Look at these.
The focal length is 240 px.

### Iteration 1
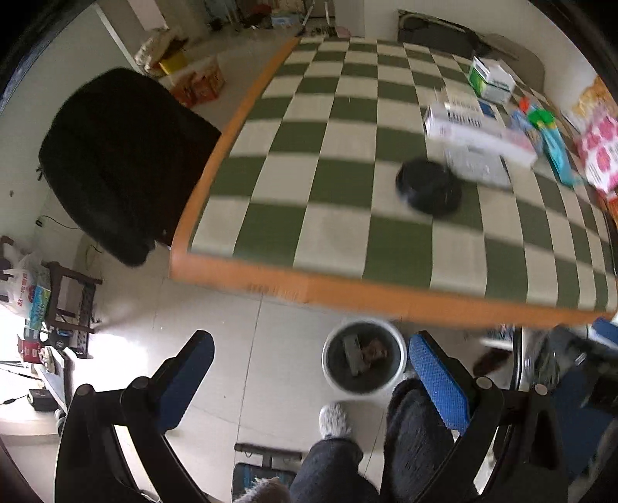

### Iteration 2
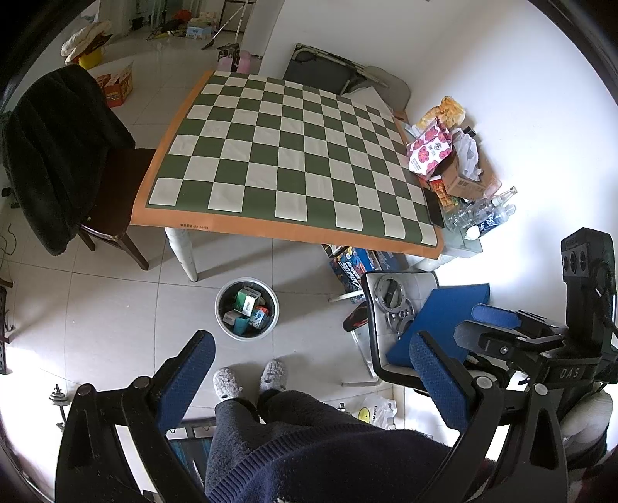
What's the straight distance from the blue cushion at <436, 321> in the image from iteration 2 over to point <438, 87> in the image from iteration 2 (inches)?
Around 46.9 inches.
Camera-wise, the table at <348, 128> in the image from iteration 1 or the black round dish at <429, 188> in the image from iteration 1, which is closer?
I'd say the black round dish.
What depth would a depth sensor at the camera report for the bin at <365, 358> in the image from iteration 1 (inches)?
Roughly 32.2 inches.
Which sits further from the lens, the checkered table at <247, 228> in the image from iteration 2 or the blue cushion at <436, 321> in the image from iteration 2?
The blue cushion, it's more distant.
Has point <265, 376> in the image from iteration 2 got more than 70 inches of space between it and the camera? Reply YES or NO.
NO
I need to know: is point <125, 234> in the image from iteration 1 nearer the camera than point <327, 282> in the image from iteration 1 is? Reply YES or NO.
NO
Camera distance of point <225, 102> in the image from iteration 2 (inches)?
Close to 22.7 inches.
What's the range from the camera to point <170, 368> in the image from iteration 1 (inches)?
3.1 inches, roughly.
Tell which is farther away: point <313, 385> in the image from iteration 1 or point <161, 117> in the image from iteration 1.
Point <313, 385> in the image from iteration 1.
